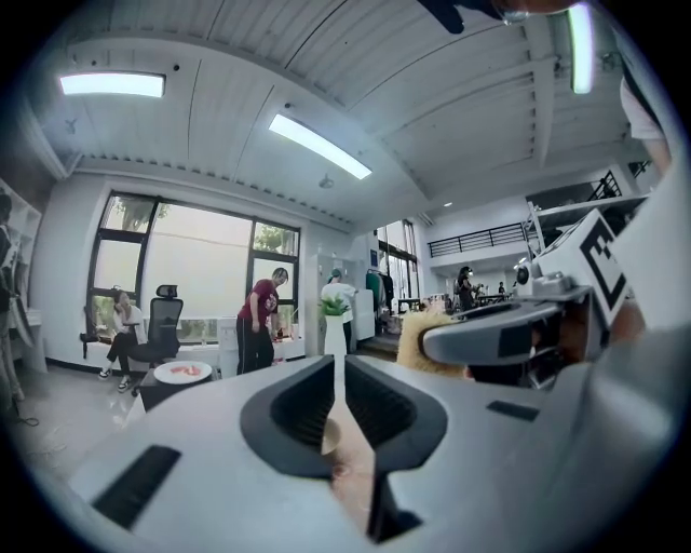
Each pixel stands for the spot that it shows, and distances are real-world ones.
The segment joining the spot at pixel [378, 280] and the spot at pixel [417, 340] has a length of 3.7 m.
The real-world distance between the spot at pixel [370, 253] and the spot at pixel [225, 197] is approximately 3.5 m.
In this image, the spot at pixel [228, 360] is behind the spot at pixel [298, 126] by roughly 0.6 m.
